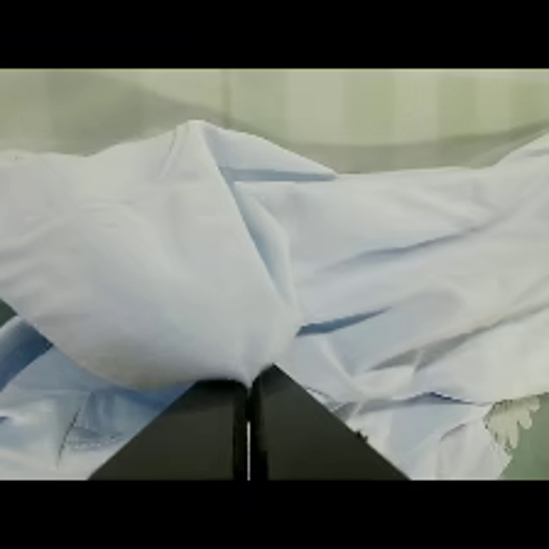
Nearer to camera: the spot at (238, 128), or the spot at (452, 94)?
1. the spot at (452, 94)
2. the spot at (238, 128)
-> 2
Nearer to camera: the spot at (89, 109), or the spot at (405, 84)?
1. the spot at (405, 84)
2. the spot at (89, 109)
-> 2
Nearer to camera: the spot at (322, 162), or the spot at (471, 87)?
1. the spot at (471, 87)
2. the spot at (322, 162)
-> 2
